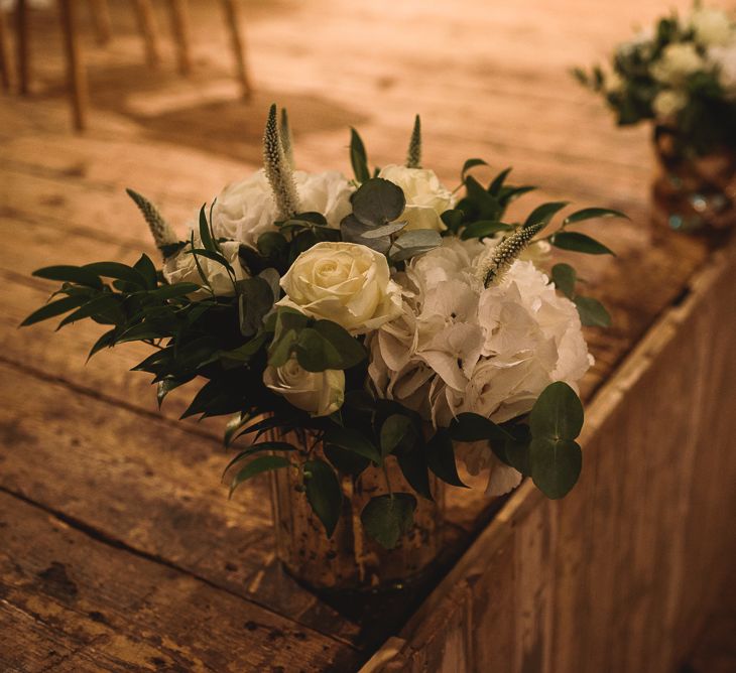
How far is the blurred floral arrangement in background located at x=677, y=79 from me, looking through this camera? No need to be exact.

about 1.39 m

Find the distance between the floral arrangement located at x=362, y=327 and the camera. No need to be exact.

about 0.76 m

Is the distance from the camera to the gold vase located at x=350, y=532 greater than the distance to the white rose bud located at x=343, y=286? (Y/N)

Y

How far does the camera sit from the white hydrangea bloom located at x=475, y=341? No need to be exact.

about 0.75 m

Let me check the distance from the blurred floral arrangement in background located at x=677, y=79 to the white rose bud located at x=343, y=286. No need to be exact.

about 0.76 m

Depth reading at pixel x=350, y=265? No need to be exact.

about 0.75 m

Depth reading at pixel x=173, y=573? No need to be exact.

about 0.93 m

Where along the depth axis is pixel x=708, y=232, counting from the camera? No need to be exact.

about 1.48 m

